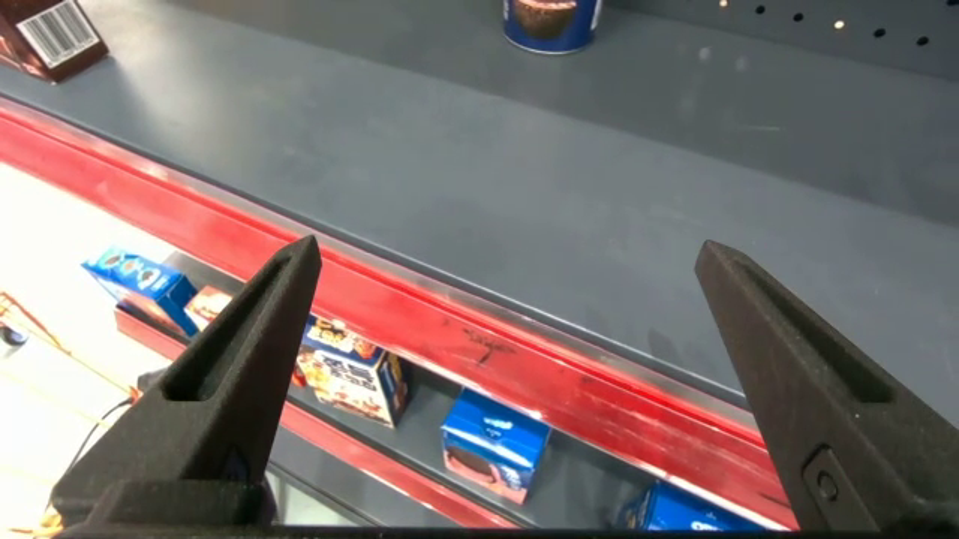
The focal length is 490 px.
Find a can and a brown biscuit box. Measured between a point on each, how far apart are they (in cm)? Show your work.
Can: pixel (547, 24), depth ≈ 34.4 cm
Brown biscuit box: pixel (51, 44), depth ≈ 31.7 cm
Offset across the image ≈ 32.9 cm
Depth offset = 34.4 - 31.7 = 2.7 cm
Straight-line distance = sqrt(offset across the image^2 + depth offset^2) = sqrt(32.9^2 + 2.7^2) = 33.0 cm
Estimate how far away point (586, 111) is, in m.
0.32
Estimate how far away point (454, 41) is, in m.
0.36
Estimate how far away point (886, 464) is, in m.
0.07
